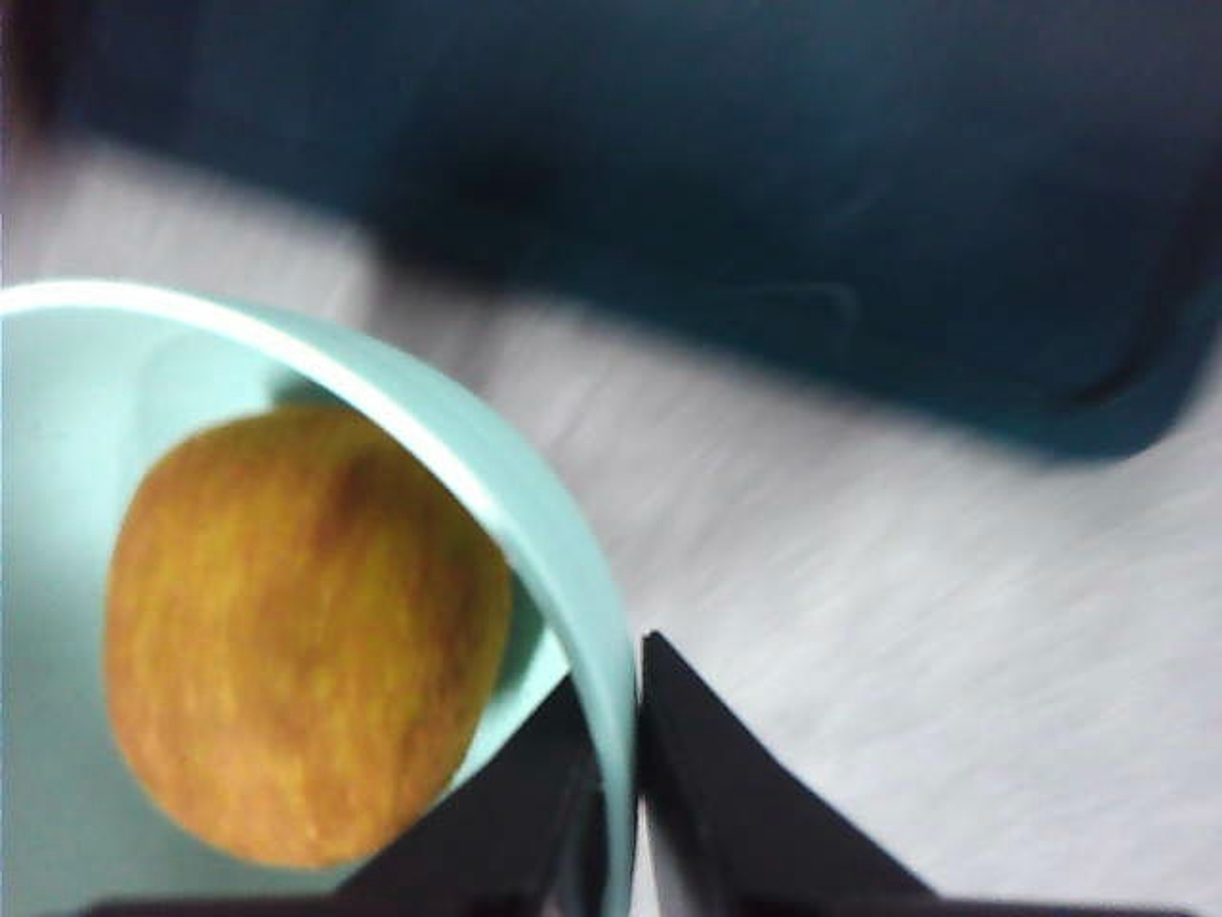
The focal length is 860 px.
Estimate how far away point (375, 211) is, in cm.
19.1
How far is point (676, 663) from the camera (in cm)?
11.0
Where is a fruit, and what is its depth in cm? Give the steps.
Position in the image: (308, 600)
Edges: (113, 555), (479, 712)
Size in pixels = √((479 - 113)² + (712 - 555)²) = 398 px
Physical size ≈ 5.1 cm
Distance = focal length × physical size / size in pixels = 860 × 5.1 / 398 = 11.0 cm
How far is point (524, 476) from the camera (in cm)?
10.4
